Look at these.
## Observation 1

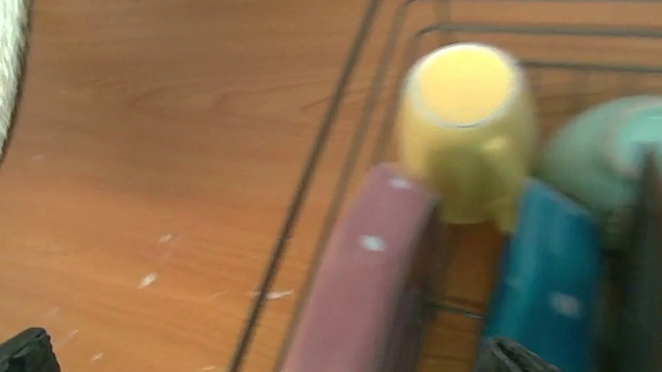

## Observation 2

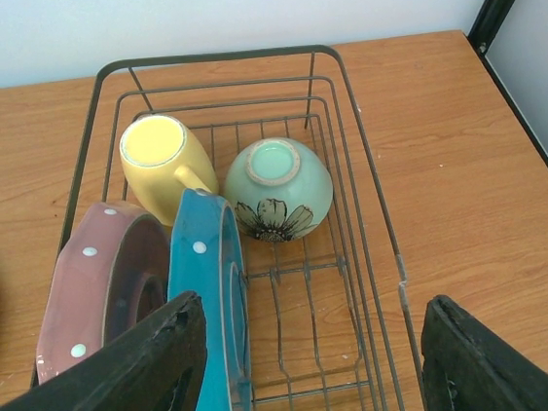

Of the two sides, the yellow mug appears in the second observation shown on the left.
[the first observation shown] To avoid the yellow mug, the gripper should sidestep left.
